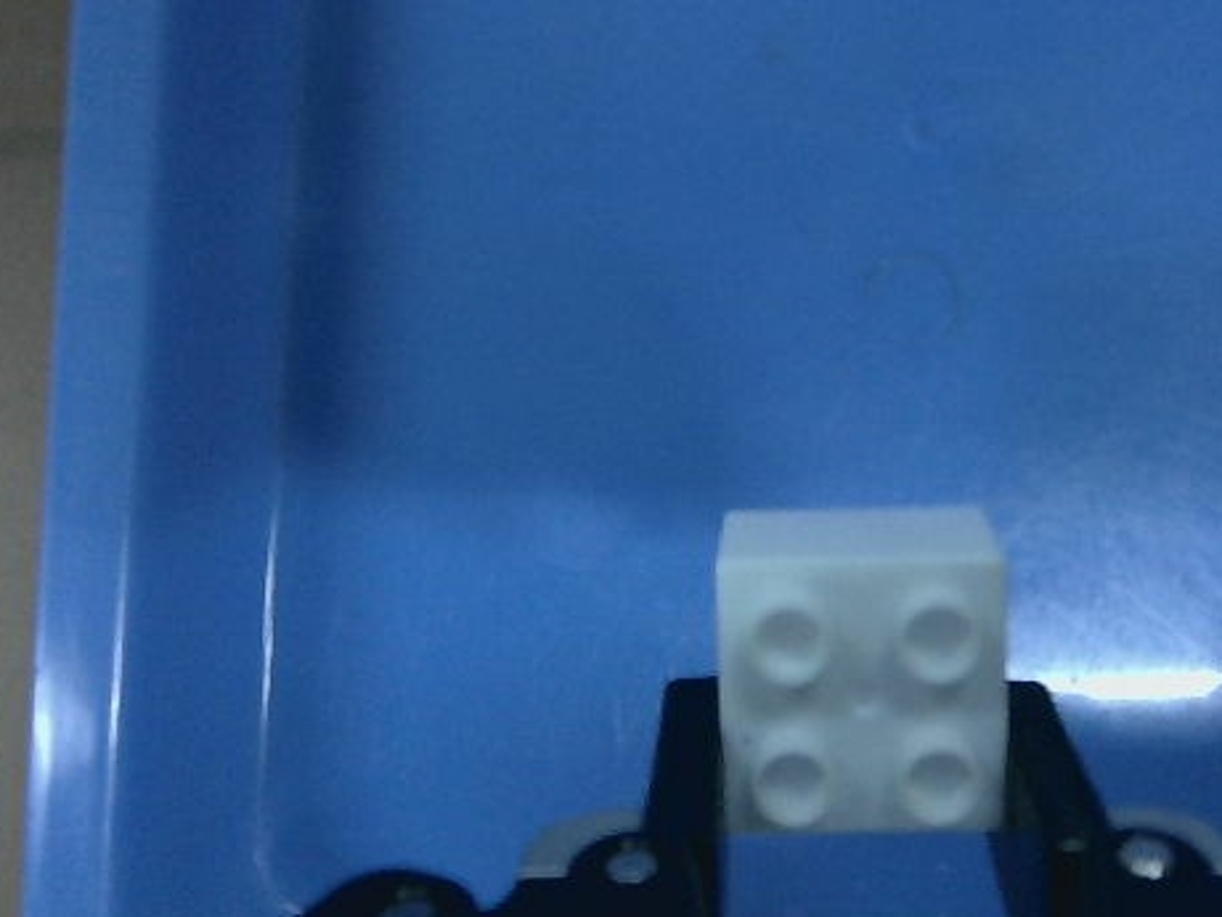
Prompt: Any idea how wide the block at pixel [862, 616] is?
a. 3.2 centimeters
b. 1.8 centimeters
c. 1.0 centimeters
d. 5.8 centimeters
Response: a. 3.2 centimeters

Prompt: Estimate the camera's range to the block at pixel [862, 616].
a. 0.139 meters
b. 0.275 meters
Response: a. 0.139 meters

